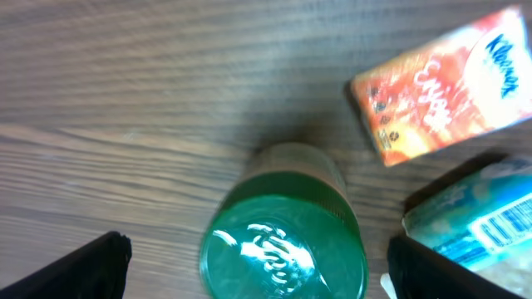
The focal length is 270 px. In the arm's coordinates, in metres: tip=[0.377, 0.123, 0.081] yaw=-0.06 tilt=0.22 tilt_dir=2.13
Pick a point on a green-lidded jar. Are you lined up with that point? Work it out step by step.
Green-lidded jar: at (281, 252)
Going straight down, the gripper lands at: (264, 240)
Gap right in the image ~ 0.006 m
Gap up in the image ~ -0.004 m
Image right, in the arm's axes = (cos(yaw), sin(yaw)) = (cos(-0.06), sin(-0.06)) = (0.998, -0.060)
Image up, in the arm's axes = (-sin(yaw), cos(yaw)) = (0.060, 0.998)
Move = gap right * image right + gap up * image up = 0.006 * (0.998, -0.060) + (-0.004) * (0.060, 0.998) = (0.006, -0.004) m
Goal = tip + move = (0.377, 0.123) + (0.006, -0.004) = (0.383, 0.119) m
Length of the move = sqrt(0.006**2 + (-0.004)**2) = 0.007 m
Lined up (within 0.02 m)? 0.007 < 0.02, so yes
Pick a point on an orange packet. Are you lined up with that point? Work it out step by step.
Orange packet: at (447, 92)
Going straight down, the gripper lands at: (264, 240)
Gap right in the image ~ 0.082 m
Gap up in the image ~ 0.053 m
Image right, in the arm's axes = (cos(yaw), sin(yaw)) = (cos(-0.06), sin(-0.06)) = (0.998, -0.060)
Image up, in the arm's axes = (-sin(yaw), cos(yaw)) = (0.060, 0.998)
Move = gap right * image right + gap up * image up = 0.082 * (0.998, -0.060) + 0.053 * (0.060, 0.998) = (0.085, 0.048) m
Goal = tip + move = (0.377, 0.123) + (0.085, 0.048) = (0.462, 0.171) m
Length of the move = sqrt(0.085**2 + 0.048**2) = 0.098 m
Lined up (within 0.02 m)? 0.098 >= 0.02, so no
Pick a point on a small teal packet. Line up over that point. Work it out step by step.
Small teal packet: at (471, 223)
Going straight down, the gripper lands at: (264, 240)
Gap right in the image ~ 0.092 m
Gap up in the image ~ -0.005 m (measured in the arm's xy plane; from this camera angle, the point appears above the landing spot)
Image right, in the arm's axes = (cos(yaw), sin(yaw)) = (cos(-0.06), sin(-0.06)) = (0.998, -0.060)
Image up, in the arm's axes = (-sin(yaw), cos(yaw)) = (0.060, 0.998)
Move = gap right * image right + gap up * image up = 0.092 * (0.998, -0.060) + (-0.005) * (0.060, 0.998) = (0.092, -0.011) m
Goal = tip + move = (0.377, 0.123) + (0.092, -0.011) = (0.469, 0.112) m
Length of the move = sqrt(0.092**2 + (-0.011)**2) = 0.093 m
Already lined up (within 0.02 m)? 0.093 >= 0.02, so no
